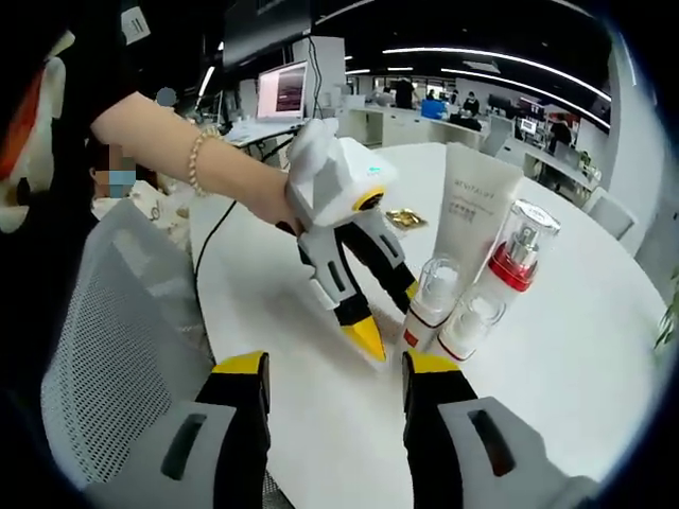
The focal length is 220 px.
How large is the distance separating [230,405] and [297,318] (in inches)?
7.63

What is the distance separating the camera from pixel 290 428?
0.510ft

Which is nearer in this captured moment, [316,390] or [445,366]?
[445,366]

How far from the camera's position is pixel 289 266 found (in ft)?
1.061

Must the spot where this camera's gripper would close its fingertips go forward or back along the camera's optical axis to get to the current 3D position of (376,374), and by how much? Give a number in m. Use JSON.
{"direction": "forward", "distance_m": 0.068}

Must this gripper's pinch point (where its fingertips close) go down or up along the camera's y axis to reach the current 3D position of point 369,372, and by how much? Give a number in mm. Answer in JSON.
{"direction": "down", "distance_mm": 60}

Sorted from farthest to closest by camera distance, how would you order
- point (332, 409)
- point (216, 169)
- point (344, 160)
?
point (216, 169) → point (332, 409) → point (344, 160)

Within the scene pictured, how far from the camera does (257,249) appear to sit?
14.11 inches

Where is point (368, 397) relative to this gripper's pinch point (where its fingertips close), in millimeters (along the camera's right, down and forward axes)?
(19, 77, 51)

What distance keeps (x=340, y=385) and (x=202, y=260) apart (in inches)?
12.10

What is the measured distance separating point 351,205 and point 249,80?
602.0 cm

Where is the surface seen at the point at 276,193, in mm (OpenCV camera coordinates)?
(-55, -57, 197)

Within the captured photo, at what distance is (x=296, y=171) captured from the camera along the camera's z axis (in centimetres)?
14.8

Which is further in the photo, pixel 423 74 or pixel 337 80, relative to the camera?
pixel 423 74

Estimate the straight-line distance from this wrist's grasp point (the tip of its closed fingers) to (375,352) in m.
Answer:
0.066

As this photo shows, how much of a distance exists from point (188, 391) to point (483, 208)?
0.367 m

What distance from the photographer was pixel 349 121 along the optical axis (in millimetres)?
3243

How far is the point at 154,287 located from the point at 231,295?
139 millimetres

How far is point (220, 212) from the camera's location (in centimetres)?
47.8

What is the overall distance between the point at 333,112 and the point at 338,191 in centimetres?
416.5

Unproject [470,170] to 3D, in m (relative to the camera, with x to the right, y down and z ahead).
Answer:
(0.095, -0.060, 0.129)

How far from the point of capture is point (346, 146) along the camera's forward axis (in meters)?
0.148

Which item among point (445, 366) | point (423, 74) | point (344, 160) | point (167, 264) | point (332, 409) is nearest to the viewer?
point (445, 366)

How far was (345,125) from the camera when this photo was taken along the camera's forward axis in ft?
10.775

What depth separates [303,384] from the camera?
0.192 m

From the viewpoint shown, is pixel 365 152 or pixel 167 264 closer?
pixel 365 152

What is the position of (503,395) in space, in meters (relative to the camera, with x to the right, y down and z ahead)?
(0.176, 0.147, 0.151)
